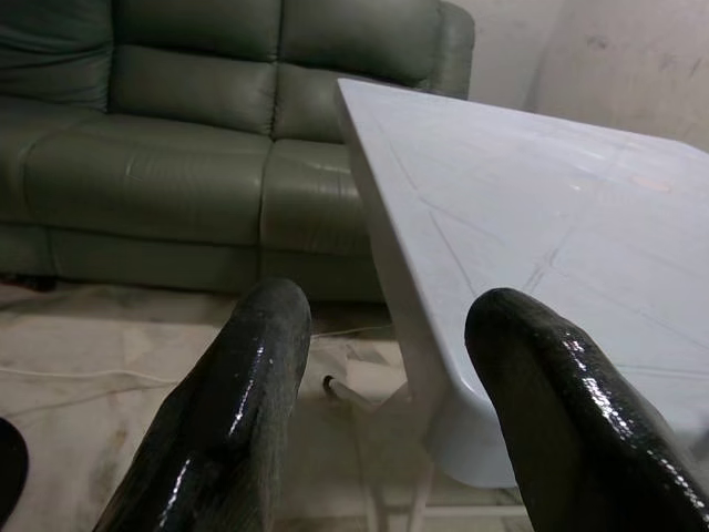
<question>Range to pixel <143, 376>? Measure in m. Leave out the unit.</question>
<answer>0.960</answer>
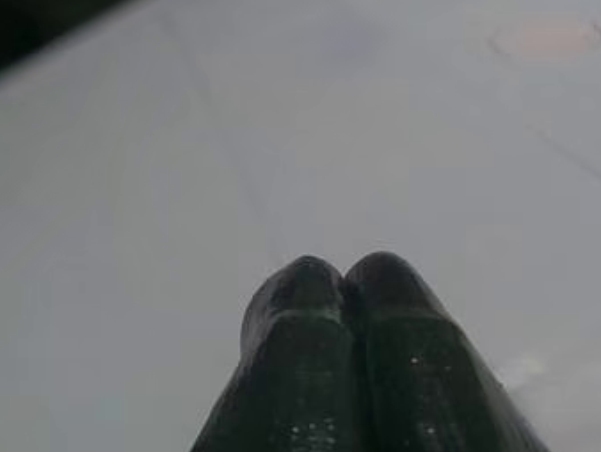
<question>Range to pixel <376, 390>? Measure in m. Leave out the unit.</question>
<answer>0.067</answer>
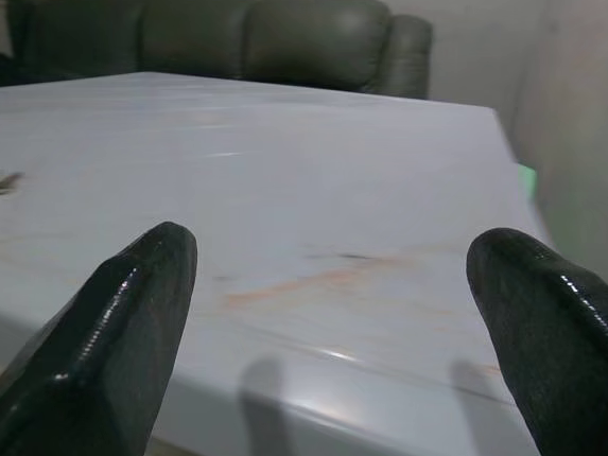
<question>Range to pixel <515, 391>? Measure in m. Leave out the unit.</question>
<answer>0.085</answer>
